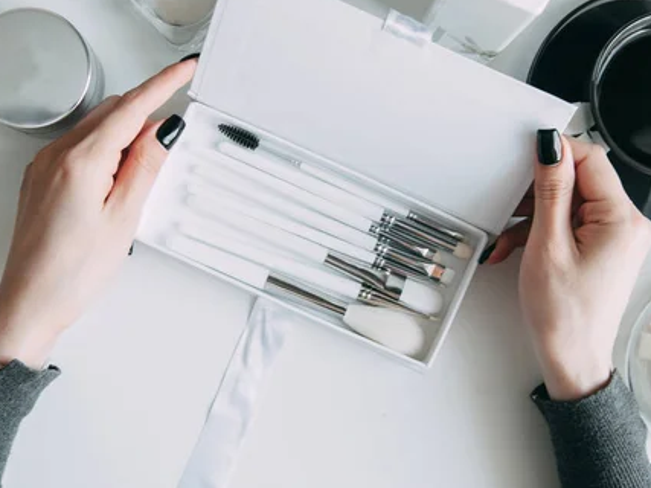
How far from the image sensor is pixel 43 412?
532 mm

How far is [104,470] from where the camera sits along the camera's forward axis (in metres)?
0.53

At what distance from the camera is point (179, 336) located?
54 centimetres

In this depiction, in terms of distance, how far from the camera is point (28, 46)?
0.51 metres

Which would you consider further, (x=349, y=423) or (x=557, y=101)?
(x=349, y=423)

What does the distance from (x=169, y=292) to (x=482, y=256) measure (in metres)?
0.24

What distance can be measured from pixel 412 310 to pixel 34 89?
1.02ft

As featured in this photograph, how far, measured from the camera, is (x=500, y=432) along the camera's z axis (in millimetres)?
546

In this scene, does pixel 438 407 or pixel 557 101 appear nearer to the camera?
pixel 557 101

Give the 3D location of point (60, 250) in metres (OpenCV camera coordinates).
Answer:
(-0.18, 0.00, 0.49)

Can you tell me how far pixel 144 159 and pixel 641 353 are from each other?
15.7 inches

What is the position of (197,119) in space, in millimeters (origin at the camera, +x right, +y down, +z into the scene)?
(-93, -90, 523)

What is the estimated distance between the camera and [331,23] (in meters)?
0.46

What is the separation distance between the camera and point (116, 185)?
50cm

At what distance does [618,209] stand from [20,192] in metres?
0.43

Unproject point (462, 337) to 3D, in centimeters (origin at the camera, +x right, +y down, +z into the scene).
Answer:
(11, 7, 55)

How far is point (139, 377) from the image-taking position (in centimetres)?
54

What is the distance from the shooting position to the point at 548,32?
1.82 ft

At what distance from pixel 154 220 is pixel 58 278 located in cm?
8

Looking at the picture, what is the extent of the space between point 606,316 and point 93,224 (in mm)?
368
